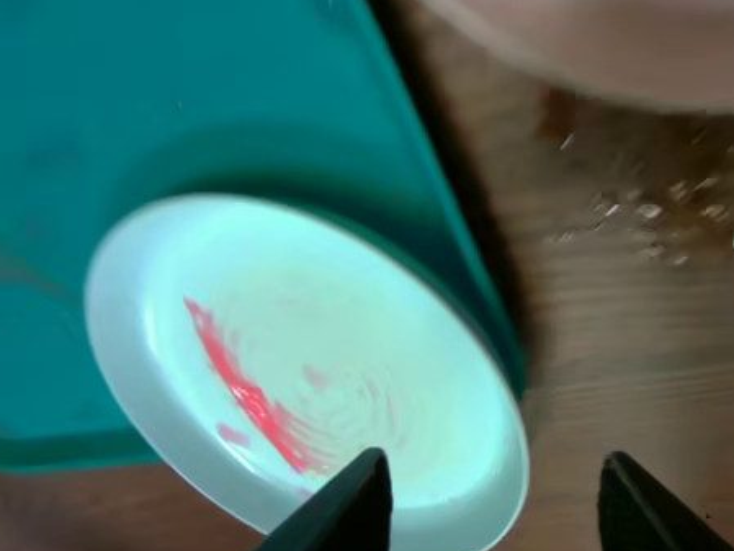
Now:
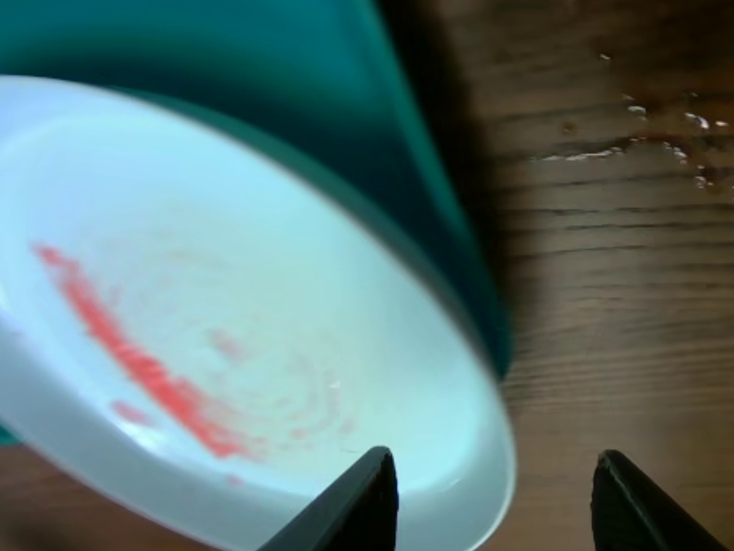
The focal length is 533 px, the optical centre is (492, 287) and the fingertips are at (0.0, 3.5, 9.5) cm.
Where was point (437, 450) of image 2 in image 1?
[470, 460]
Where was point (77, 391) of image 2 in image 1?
[194, 415]
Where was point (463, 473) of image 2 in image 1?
[489, 478]
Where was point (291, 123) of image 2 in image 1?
[369, 217]
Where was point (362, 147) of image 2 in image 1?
[415, 234]
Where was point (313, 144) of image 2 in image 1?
[383, 231]
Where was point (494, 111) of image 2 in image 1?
[507, 209]
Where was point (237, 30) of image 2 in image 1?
[339, 157]
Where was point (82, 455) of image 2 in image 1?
[190, 466]
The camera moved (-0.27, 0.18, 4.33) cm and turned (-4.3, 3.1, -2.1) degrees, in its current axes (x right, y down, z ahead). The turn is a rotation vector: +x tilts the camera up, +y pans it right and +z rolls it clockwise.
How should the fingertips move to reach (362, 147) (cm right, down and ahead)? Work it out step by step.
In image 1: (415, 234)
Lens distortion: small
With the camera's turn undone = (415, 234) rotated by (4.3, -3.1, 2.1) degrees = (387, 189)
Parallax in y = 189 − 147 = 42 px
Pixels from centre = 189 − 287 = -98 px
Depth = (focal length × move down − pixels from centre × move ahead) / parallax = (533 × 0.18 − (-98) × 4.33) / 42 = (95.94 − (-424.34)) / 42 = 520.28 / 42 = 12.4 cm
Right of the camera = (x − centre x) × depth / focal length = (362 − 492) × 12.4 / 533 = -3.0 cm
Down from the camera = (y − centre y) × depth / focal length = (147 − 287) × 12.4 / 533 = -3.3 cm
From the fingertips = (right, down, depth) − fingertips = (-3.0, -3.3, 12.4) − (0.0, 3.5, 9.5) = (-3.0, -6.8, 2.9) cm
Would closing now pinch that exact spot? no
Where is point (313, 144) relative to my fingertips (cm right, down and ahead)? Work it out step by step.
In image 1: (383, 231)
Lens distortion: small
With the camera's turn undone = (383, 231) rotated by (4.3, -3.1, 2.1) degrees = (354, 185)
Parallax in x = 354 − 313 = 41 px
Pixels from centre = 354 − 492 = -138 px
Depth = (focal length × move right − pixels from centre × move ahead) / parallax = (533 × (-0.27) − (-138) × 4.33) / 41 = (-143.91 − (-597.54)) / 41 = 453.63 / 41 = 11.1 cm
Right of the camera = (x − centre x) × depth / focal length = (313 − 492) × 11.1 / 533 = -3.7 cm
Down from the camera = (y − centre y) × depth / focal length = (144 − 287) × 11.1 / 533 = -3.0 cm
From the fingertips = (right, down, depth) − fingertips = (-3.7, -3.0, 11.1) − (0.0, 3.5, 9.5) = (-3.7, -6.5, 1.6) cm
Would closing now pinch that exact spot? no
